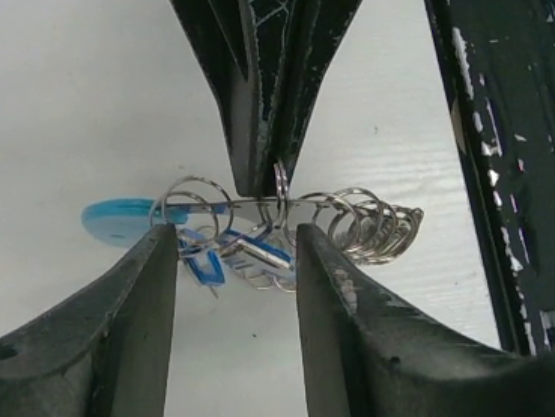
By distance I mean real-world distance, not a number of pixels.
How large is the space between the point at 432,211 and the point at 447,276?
3.6 cm

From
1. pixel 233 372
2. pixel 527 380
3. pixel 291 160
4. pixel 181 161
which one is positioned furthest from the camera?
pixel 181 161

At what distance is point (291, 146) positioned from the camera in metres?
0.154

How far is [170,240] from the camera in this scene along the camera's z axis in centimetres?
13.7

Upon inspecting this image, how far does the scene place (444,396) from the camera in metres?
0.046

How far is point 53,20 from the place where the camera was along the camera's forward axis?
0.363m

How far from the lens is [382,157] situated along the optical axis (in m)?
0.343

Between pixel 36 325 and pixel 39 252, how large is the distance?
270mm

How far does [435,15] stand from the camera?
36.8 cm

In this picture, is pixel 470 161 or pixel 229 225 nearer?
pixel 229 225

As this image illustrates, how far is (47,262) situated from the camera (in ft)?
1.095

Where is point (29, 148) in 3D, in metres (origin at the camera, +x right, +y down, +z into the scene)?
(-0.151, -0.037, 0.347)

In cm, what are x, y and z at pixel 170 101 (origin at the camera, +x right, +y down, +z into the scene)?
(-6.5, -6.5, 35.1)

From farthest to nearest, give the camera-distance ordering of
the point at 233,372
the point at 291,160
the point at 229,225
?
the point at 233,372, the point at 229,225, the point at 291,160

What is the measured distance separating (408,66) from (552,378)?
0.337 meters

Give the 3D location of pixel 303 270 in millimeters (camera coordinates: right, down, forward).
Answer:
(5, 13, 130)

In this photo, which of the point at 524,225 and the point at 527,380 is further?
the point at 524,225

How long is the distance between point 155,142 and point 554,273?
0.234 metres

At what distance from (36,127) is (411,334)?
0.321 meters

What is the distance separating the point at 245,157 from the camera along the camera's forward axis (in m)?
0.157

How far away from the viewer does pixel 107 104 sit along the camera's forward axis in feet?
1.154

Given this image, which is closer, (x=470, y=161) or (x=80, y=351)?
(x=80, y=351)

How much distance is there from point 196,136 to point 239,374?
13.7 centimetres
